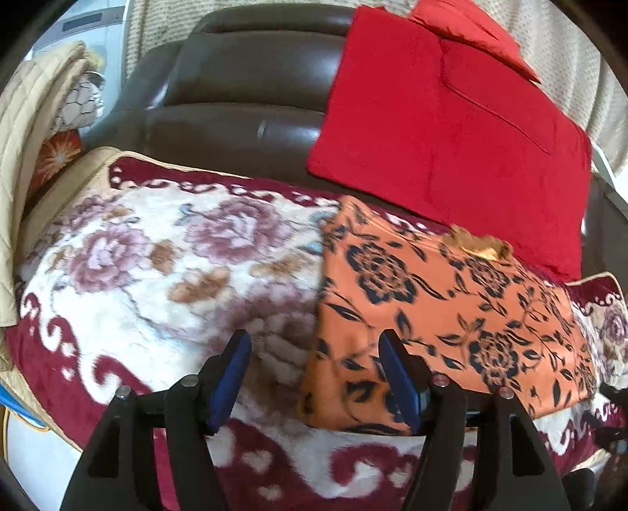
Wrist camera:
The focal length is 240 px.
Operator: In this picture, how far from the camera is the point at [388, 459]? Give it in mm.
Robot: The point at [388, 459] lies at roughly 138 mm from the camera.
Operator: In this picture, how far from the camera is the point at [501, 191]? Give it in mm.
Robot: The point at [501, 191] lies at roughly 404 mm from the camera.
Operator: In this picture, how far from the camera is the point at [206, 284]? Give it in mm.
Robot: The point at [206, 284] lies at roughly 231 mm from the camera.
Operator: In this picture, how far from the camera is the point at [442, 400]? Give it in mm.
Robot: The point at [442, 400] lies at roughly 64 mm from the camera.
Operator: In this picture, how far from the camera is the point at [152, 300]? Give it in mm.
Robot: The point at [152, 300] lies at roughly 203 mm from the camera.
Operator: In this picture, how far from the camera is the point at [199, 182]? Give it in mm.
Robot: The point at [199, 182] lies at roughly 392 mm from the camera.
